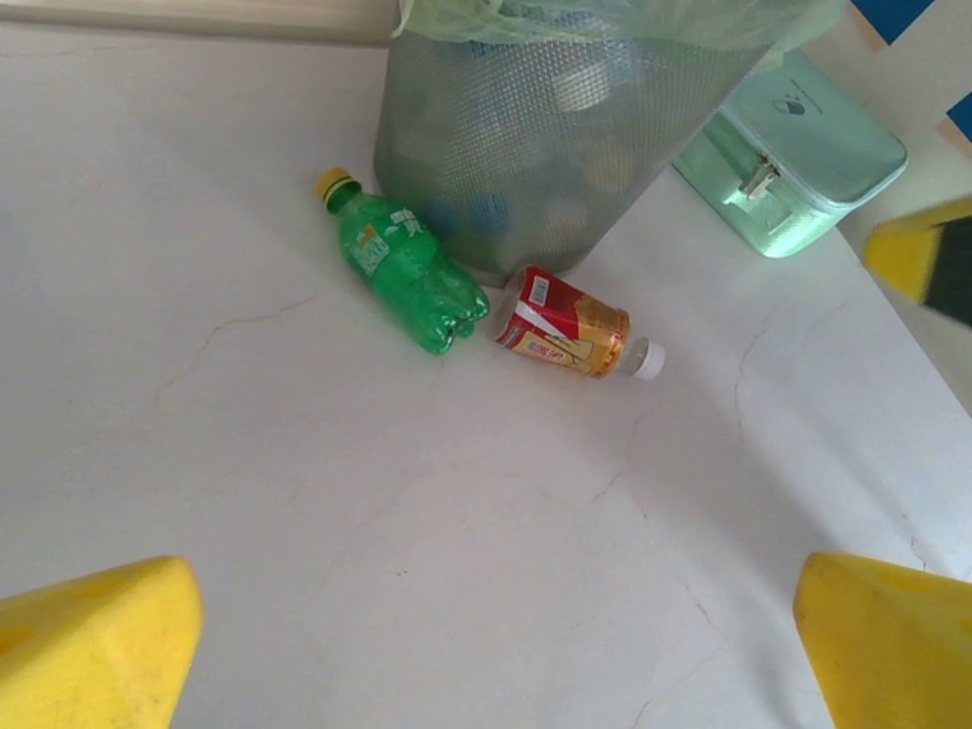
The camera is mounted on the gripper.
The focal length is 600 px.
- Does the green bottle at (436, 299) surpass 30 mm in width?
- Yes
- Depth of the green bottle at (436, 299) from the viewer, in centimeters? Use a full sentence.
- Looking through the camera, the green bottle at (436, 299) is about 41.3 cm away.
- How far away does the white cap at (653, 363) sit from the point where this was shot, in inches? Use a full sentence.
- The camera is separated from the white cap at (653, 363) by 18.3 in.
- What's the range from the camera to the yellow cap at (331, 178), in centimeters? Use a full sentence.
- The z-distance from the camera to the yellow cap at (331, 178) is 44.7 cm.
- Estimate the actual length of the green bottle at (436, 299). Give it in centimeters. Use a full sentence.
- Along its longest axis, the green bottle at (436, 299) measures 16.4 cm.
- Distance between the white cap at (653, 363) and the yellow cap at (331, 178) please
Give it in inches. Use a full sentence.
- The white cap at (653, 363) and the yellow cap at (331, 178) sit about 11.2 in from each other.
